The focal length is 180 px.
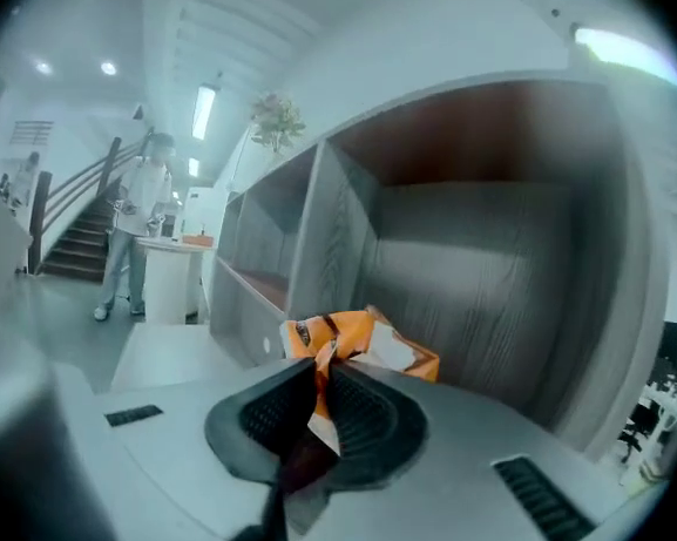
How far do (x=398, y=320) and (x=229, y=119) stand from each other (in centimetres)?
301.3

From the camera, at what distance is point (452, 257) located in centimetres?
19.2

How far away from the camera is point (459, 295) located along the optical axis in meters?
0.182

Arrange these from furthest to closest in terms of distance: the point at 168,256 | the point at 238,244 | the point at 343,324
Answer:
the point at 168,256 → the point at 238,244 → the point at 343,324

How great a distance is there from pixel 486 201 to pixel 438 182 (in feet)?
0.218

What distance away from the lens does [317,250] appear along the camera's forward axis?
200mm

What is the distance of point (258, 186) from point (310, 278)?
0.302 metres

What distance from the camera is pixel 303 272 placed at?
0.193 meters

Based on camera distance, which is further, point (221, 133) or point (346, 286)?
point (221, 133)

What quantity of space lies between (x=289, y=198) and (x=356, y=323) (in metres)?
0.384

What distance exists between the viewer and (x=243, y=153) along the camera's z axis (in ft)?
4.442

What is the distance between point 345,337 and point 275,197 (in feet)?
1.369

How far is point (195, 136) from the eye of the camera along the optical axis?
1835mm

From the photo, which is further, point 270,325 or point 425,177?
point 270,325

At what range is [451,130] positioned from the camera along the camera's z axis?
118mm

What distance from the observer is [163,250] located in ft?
2.741

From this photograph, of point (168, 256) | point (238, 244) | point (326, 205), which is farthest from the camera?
point (168, 256)

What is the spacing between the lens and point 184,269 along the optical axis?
96.8 centimetres

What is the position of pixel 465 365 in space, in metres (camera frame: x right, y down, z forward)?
(0.146, 0.108, 0.166)

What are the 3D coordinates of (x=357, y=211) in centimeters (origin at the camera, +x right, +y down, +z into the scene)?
(2.6, -7.9, 23.2)

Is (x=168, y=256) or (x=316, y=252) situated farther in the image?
(x=168, y=256)

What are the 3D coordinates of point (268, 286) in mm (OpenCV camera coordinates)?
(-131, 31, 314)

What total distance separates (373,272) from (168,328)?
907mm
